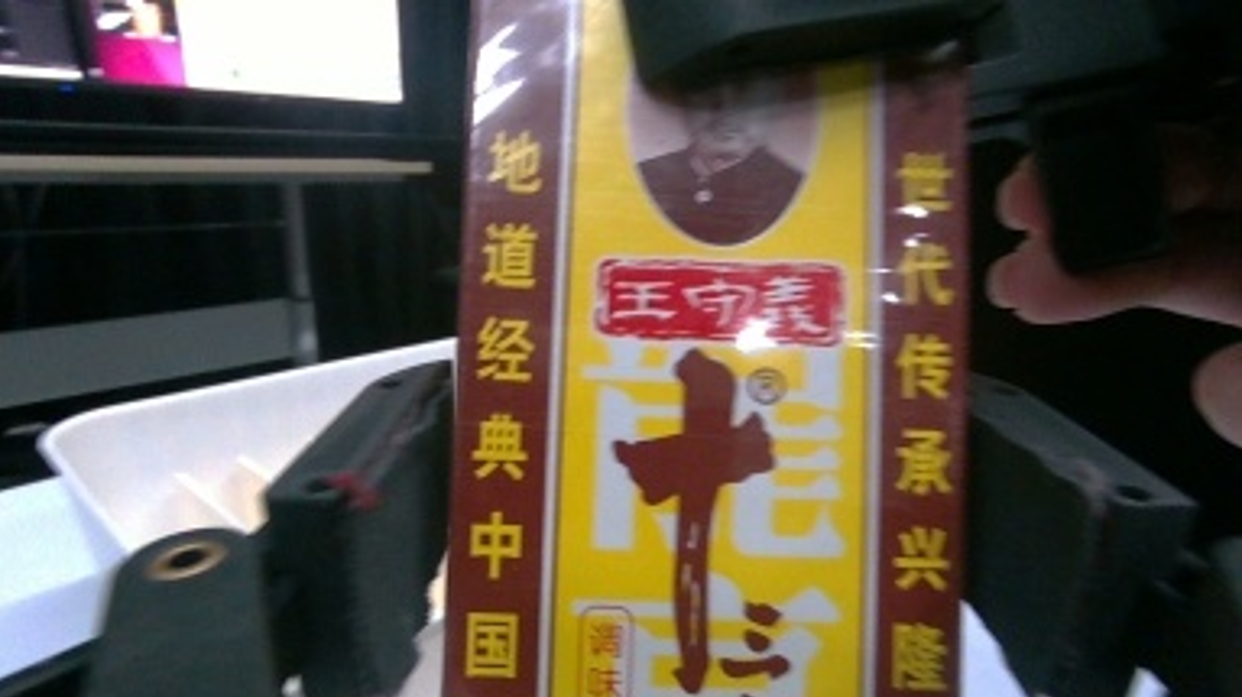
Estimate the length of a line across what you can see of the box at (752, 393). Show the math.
Real span ≈ 5.5 cm
Edge pixels: (462, 387), (962, 398)
Apparent span = √((962 − 462)² + (398 − 387)²) = 500 px
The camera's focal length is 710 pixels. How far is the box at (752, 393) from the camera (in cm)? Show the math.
Distance from the camera = focal length × real span ÷ apparent span = 710 × 5.5 ÷ 500 = 7.8 cm
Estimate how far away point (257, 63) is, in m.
1.51
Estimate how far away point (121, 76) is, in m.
1.36
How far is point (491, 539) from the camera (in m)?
0.08
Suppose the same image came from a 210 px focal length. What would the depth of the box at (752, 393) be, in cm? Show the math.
Distance from the camera = focal length × real span ÷ apparent span = 210 × 5.5 ÷ 500 = 2.3 cm
